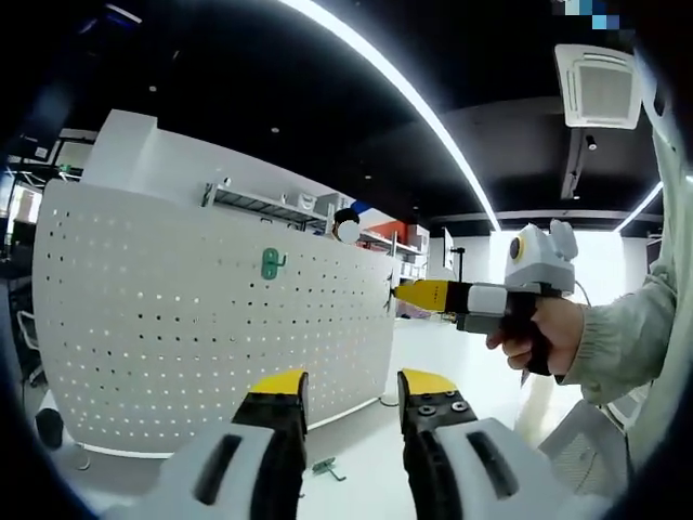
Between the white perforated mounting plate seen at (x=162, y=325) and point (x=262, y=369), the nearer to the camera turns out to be the white perforated mounting plate seen at (x=162, y=325).
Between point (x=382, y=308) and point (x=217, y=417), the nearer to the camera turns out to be point (x=217, y=417).
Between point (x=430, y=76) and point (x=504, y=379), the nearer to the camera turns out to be point (x=504, y=379).
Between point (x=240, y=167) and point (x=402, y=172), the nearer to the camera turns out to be point (x=240, y=167).
